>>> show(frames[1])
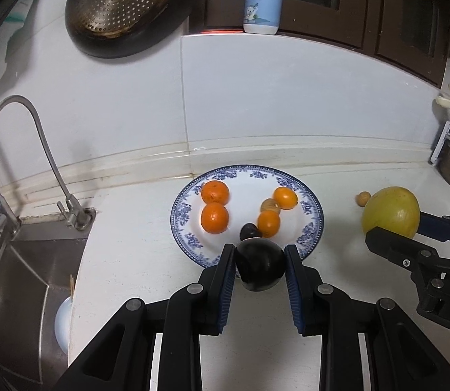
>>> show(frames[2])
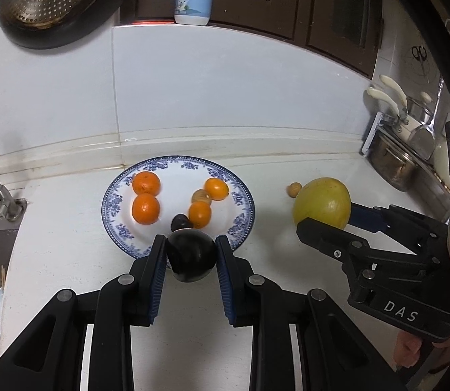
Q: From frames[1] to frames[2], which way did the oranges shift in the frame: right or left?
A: left
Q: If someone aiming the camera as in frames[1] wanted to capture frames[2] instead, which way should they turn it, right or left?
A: right
